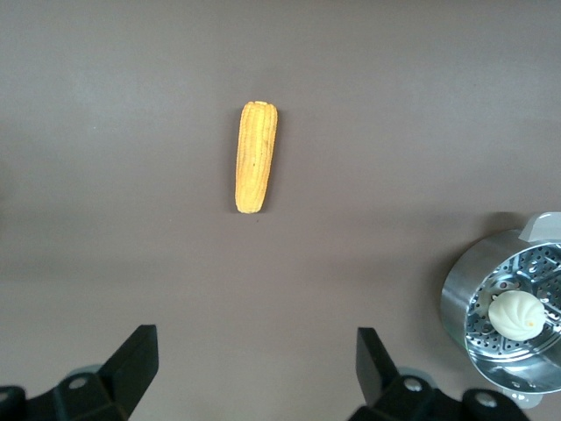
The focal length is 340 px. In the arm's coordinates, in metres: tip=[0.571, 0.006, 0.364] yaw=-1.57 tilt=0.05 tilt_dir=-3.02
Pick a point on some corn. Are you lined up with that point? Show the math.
Corn: at (258, 124)
Spot straight below the gripper: (271, 210)
Offset right in the image ≈ -0.016 m
Offset up in the image ≈ 0.125 m
Image right, in the arm's axes = (cos(yaw), sin(yaw)) = (cos(-1.57), sin(-1.57)) = (0.001, -1.000)
Image up, in the arm's axes = (-sin(yaw), cos(yaw)) = (1.000, 0.001)
Move = offset right * image right + offset up * image up = -0.016 * (0.001, -1.000) + 0.125 * (1.000, 0.001) = (0.125, 0.016) m
New position = tip + move = (0.571, 0.006) + (0.125, 0.016) = (0.696, 0.022) m
Length of the move = sqrt(0.125^2 + 0.016^2) = 0.126 m
Lined up (within 0.02 m)? 0.126 >= 0.02, so no
